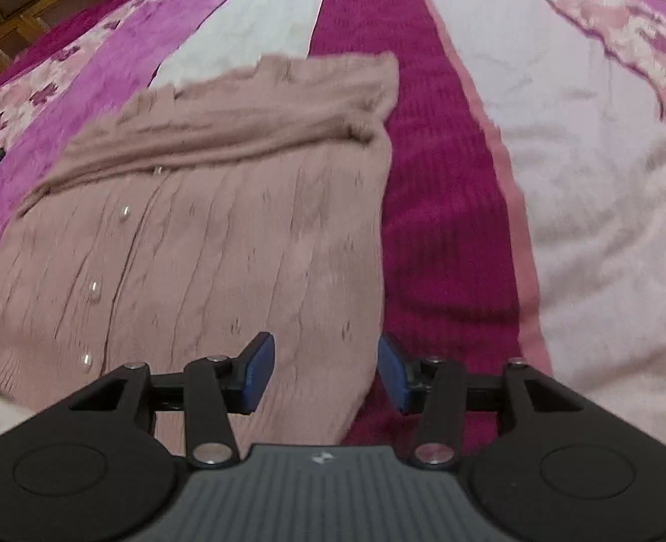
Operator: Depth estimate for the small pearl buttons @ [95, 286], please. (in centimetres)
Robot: Roughly 26.4 centimetres.
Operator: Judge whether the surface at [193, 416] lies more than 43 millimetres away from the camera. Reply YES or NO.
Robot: YES
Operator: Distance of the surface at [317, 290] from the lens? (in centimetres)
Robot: Close to 22.2 centimetres.
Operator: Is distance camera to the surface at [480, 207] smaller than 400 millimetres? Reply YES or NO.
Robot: YES
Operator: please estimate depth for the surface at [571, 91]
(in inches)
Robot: I'd estimate 11.4 inches.
